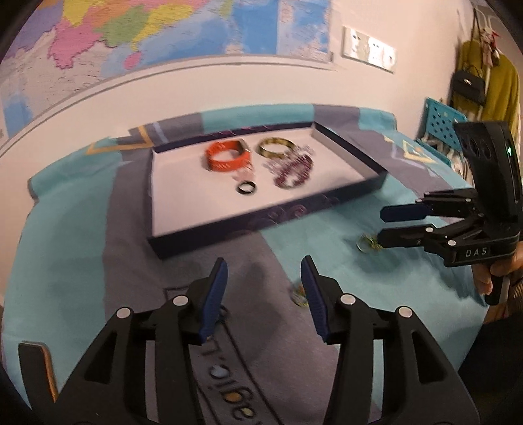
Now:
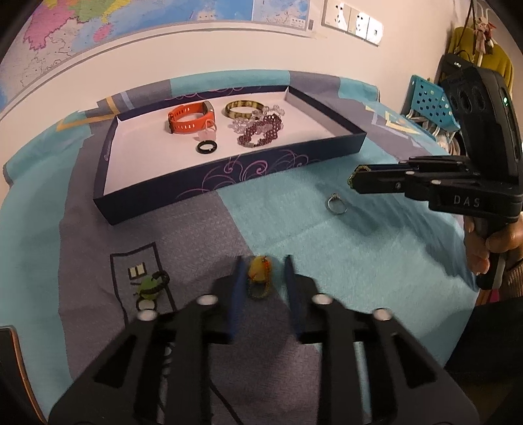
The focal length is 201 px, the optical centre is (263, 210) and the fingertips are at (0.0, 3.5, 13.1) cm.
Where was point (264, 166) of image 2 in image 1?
[302, 209]
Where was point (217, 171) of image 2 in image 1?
[261, 216]
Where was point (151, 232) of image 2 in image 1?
[202, 268]
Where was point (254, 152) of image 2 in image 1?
[294, 199]
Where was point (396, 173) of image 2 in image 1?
[417, 229]
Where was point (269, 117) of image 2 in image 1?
[300, 158]
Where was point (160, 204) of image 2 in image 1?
[208, 243]
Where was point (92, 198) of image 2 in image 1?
[143, 236]
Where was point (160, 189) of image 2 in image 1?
[210, 232]
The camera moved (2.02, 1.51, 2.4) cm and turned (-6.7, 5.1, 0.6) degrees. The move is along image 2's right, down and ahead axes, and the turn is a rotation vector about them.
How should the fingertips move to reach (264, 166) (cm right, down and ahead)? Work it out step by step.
Match in image 1: (302, 209)
Lens distortion: small
Without the rotation = (302, 209) rotated by (6.7, -5.1, -0.6) degrees = (284, 185)
Disparity in x = 284 - 264 = 20 px
Pixels from centre = 284 - 263 = 21 px
Depth = (focal length · move right - pixels from centre · move ahead) / disparity = (201 · 2.02 - 21 · 2.4) / 20 = (406.02 - 50.4) / 20 = 355.62 / 20 = 17.8 cm
Right of the camera = (x - centre x) · depth / focal length = (264 - 263) · 17.8 / 201 = 0.1 cm
Down from the camera = (y - centre y) · depth / focal length = (166 - 210) · 17.8 / 201 = -3.9 cm
Offset = (right, down, depth) - fingertips = (0.1, -3.9, 17.8) - (0.0, 3.5, 13.1) = (0.1, -7.4, 4.7) cm
Would the fingertips close on that exact spot? no
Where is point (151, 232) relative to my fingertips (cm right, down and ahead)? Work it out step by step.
Match in image 1: (202, 268)
Lens distortion: too large to triangulate
Depth ≈ 13.7 cm
Right of the camera ≈ -8.6 cm
Down from the camera ≈ 1.6 cm
Offset = (right, down, depth) - fingertips = (-8.6, 1.6, 13.7) - (0.0, 3.5, 13.1) = (-8.6, -1.9, 0.6) cm
Would the fingertips close on that exact spot? no
